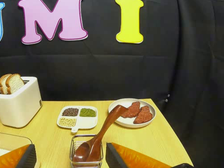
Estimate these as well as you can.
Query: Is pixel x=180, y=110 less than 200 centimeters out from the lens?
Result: yes
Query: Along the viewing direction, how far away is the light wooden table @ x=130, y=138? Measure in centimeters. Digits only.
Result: 46.0
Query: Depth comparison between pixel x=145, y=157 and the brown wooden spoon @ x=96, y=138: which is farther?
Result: brown wooden spoon @ x=96, y=138
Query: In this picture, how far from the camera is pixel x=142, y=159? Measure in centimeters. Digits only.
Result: 10.9
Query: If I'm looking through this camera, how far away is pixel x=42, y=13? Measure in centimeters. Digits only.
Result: 58.6
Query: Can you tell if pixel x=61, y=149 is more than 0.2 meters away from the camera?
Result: yes
